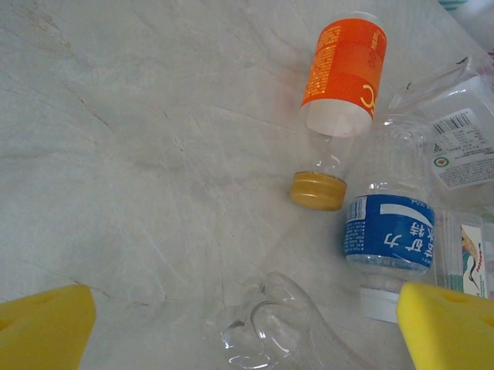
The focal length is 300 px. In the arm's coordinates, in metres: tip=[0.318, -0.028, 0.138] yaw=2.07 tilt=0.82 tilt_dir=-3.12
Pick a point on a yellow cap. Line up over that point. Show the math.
Yellow cap: at (319, 192)
Going straight down, the gripper lands at: (162, 281)
Gap right in the picture ≈ 0.097 m
Gap up in the picture ≈ 0.060 m
Picture right, in the arm's axes = (cos(yaw), sin(yaw)) = (cos(2.07), sin(2.07)) = (-0.479, 0.878)
Picture up, in the arm's axes = (-sin(yaw), cos(yaw)) = (-0.878, -0.479)
Move = gap right × picture right + gap up × picture up = 0.097 × (-0.479, 0.878) + 0.060 × (-0.878, -0.479) = (-0.099, 0.056) m
Target = tip + move = (0.318, -0.028) + (-0.099, 0.056) = (0.219, 0.028) m
Distance to move = √((-0.099)² + 0.056²) = 0.114 m
Lined up already (within 0.02 m)? 0.114 ≥ 0.02, so no
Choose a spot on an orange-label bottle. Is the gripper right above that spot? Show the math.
Orange-label bottle: at (350, 49)
Going straight down, the gripper lands at: (162, 281)
Gap right in the picture ≈ 0.118 m
Gap up in the picture ≈ 0.169 m
Picture right, in the arm's axes = (cos(yaw), sin(yaw)) = (cos(2.07), sin(2.07)) = (-0.479, 0.878)
Picture up, in the arm's axes = (-sin(yaw), cos(yaw)) = (-0.878, -0.479)
Move = gap right × picture right + gap up × picture up = 0.118 × (-0.479, 0.878) + 0.169 × (-0.878, -0.479) = (-0.205, 0.023) m
Target = tip + move = (0.318, -0.028) + (-0.205, 0.023) = (0.113, -0.005) m
Distance to move = √((-0.205)² + 0.023²) = 0.206 m
Lined up (within 0.02 m)? 0.206 ≥ 0.02, so no
